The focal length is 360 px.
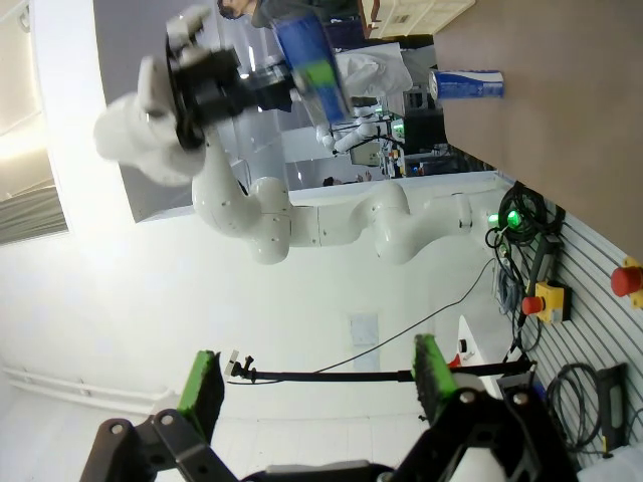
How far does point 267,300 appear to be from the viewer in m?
2.139

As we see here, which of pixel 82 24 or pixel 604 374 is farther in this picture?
pixel 82 24

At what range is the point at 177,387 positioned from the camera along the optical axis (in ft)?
8.034

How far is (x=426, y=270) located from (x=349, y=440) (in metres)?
1.477

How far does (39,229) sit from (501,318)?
2.832 m

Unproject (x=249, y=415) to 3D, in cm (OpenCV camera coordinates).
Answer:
(-59.3, 137.9, 272.0)

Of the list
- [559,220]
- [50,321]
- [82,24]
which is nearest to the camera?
[559,220]

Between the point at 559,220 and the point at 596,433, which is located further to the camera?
the point at 559,220

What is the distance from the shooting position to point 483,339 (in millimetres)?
1012

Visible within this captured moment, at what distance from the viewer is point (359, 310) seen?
7.048ft

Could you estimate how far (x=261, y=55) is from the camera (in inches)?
177.79

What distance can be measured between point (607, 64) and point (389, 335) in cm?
210.6

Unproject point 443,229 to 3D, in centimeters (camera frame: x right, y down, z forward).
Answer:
(31.2, -4.6, 89.3)

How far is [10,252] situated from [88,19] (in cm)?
188.2

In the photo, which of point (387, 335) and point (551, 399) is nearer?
point (551, 399)

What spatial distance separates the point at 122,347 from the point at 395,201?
2.373 m

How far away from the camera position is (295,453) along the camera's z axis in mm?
2413

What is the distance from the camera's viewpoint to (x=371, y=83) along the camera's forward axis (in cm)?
175.0

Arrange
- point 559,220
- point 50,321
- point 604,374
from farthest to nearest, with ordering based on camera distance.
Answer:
1. point 50,321
2. point 559,220
3. point 604,374

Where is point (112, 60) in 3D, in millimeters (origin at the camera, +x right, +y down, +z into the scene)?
(-1276, -1137, 1734)

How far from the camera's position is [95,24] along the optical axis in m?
1.532

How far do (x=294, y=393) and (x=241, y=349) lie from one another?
2.037 ft

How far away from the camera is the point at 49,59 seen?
1559 millimetres
